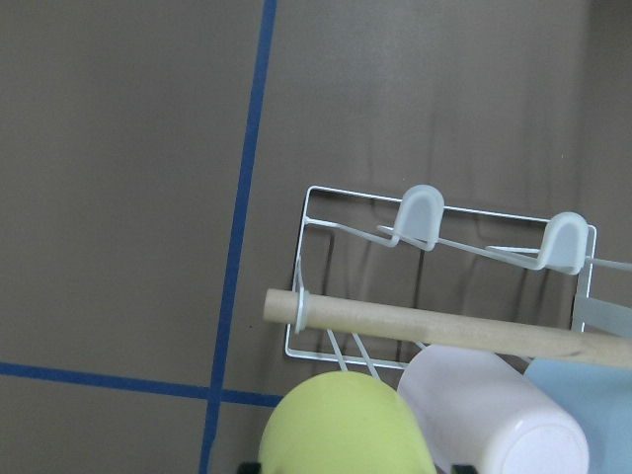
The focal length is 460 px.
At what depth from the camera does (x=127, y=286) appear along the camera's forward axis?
14.09 inches

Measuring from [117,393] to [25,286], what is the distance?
11.0 cm

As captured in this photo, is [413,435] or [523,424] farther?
[523,424]

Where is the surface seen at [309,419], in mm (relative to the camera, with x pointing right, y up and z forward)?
(-3, -61, 151)

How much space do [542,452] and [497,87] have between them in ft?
0.892

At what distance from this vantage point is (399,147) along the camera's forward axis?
1.190ft

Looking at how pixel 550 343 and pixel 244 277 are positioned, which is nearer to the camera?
pixel 550 343

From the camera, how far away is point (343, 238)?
0.360 metres

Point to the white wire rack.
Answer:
(423, 213)

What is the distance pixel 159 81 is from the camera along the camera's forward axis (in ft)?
1.168

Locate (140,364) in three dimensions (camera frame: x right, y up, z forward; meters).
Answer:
(-0.139, -0.102, 0.359)

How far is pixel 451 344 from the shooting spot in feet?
0.630

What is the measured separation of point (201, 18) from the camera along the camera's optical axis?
0.356 m

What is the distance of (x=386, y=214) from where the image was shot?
1.184ft

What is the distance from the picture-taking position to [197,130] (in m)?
0.358

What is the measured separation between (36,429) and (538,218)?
429 millimetres

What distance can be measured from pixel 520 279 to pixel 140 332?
304mm

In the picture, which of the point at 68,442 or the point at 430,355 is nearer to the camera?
the point at 430,355
